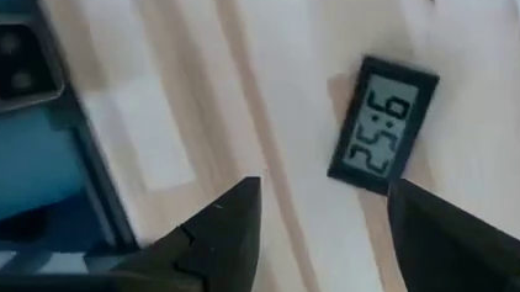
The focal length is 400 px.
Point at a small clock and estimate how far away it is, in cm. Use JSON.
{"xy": [394, 88], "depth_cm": 18.0}
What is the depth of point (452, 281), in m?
0.072
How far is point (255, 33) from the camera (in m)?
0.200
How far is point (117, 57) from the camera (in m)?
0.219
